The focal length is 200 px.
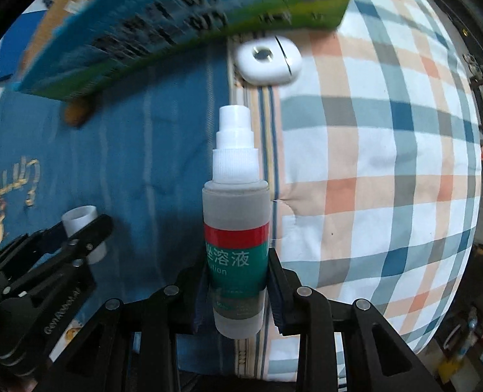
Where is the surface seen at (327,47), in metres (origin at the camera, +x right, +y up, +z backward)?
(0.075, 0.129, -0.124)

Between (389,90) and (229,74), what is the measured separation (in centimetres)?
14.0

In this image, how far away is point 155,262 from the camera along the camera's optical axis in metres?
0.169

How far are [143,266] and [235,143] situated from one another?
0.159 metres

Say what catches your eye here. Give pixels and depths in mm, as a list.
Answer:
- checked cloth (383, 176): 131 mm
- spray bottle (235, 227): 85 mm

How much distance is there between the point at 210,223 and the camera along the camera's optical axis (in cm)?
9.0

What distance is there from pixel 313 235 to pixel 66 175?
284mm

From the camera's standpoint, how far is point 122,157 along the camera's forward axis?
163mm

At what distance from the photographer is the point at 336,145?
0.442 ft

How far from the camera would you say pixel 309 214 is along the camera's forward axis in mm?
145

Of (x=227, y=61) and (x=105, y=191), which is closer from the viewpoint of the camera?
(x=227, y=61)

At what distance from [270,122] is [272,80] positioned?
0.034 metres

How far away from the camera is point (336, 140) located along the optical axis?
135mm

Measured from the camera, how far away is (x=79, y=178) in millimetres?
175

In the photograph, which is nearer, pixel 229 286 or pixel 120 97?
pixel 229 286

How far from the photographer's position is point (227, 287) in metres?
0.093

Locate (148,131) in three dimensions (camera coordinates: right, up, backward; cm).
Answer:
(-8.1, 5.8, -15.6)

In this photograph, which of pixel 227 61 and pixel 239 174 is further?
pixel 227 61
